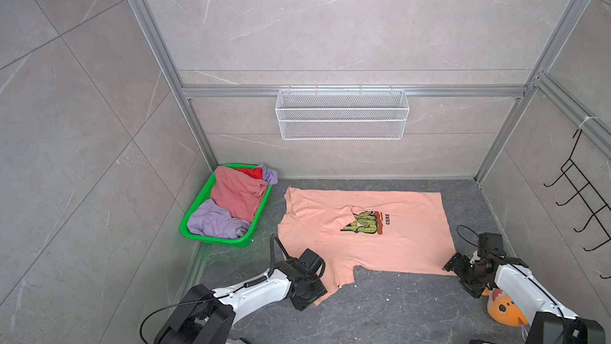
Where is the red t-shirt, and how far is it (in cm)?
(257, 173), 107.7 cm
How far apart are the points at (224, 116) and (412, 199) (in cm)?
82.0
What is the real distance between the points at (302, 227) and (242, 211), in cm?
24.2
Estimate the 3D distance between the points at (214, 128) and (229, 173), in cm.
18.6
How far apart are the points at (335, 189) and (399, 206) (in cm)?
28.7
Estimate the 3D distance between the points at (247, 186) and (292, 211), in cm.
19.9
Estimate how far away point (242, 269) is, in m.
0.950
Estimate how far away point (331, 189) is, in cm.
120.1
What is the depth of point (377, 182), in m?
1.223
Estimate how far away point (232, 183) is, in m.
1.071
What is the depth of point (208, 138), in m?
1.104
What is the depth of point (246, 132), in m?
1.076
